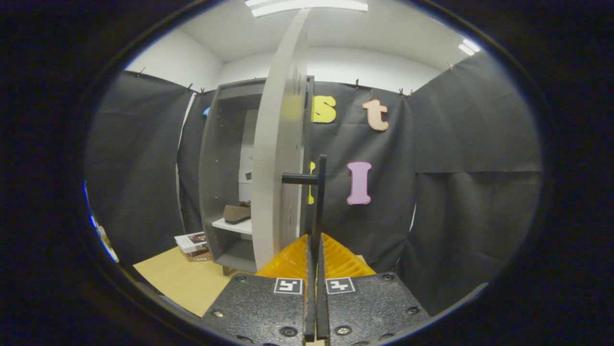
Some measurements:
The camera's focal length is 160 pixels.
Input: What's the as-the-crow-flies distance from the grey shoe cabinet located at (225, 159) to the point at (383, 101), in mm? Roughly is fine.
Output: 1149
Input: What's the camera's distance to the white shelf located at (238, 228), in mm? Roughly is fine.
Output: 515
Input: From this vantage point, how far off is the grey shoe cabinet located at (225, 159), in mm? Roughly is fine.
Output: 613
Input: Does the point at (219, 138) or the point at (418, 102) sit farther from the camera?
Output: point at (418, 102)
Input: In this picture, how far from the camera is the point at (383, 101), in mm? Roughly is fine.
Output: 971
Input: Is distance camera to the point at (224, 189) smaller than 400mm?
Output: No.
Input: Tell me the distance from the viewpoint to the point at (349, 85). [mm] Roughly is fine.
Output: 985
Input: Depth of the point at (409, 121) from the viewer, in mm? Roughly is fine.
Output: 950
